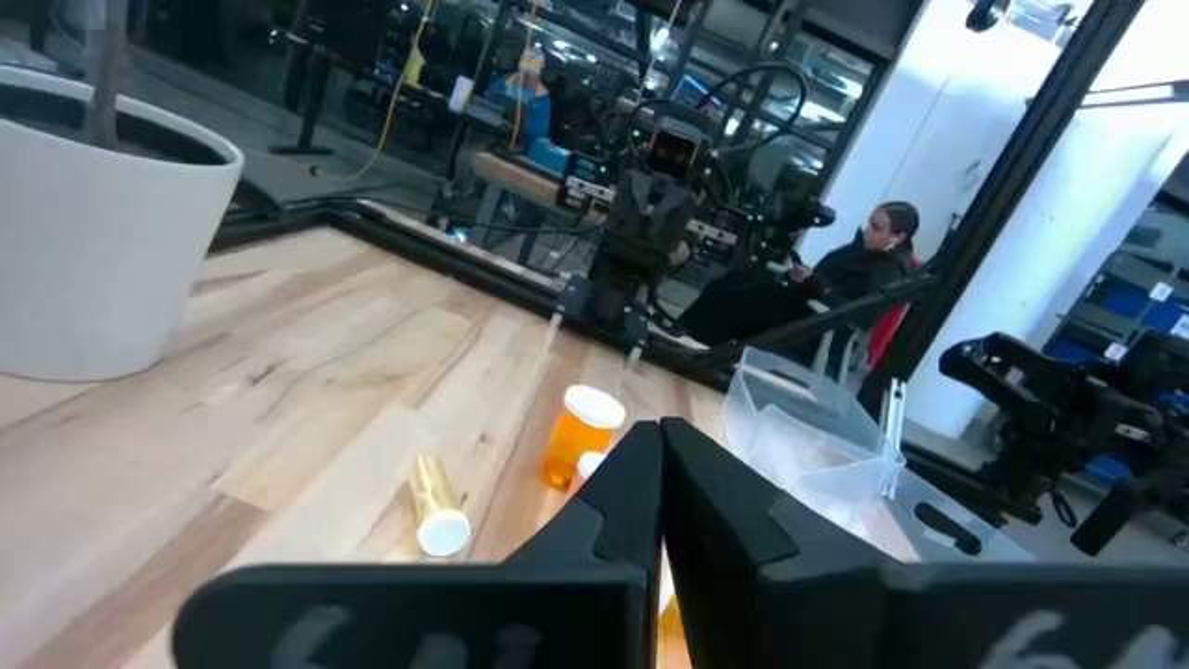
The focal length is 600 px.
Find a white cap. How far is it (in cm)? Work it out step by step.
Location: (591, 406)
Edge pixels: (564, 393), (622, 422)
Apparent size = √((622 - 564)² + (422 - 393)²) = 65 px
Real size ≈ 4.6 cm
Depth = focal length × real size / apparent size = 600 × 4.6 / 65 = 42.5 cm
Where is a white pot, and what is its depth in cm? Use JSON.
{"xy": [108, 214], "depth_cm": 29.3}
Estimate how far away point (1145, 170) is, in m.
3.852
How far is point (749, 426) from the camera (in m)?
0.626
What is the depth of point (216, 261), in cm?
53.8
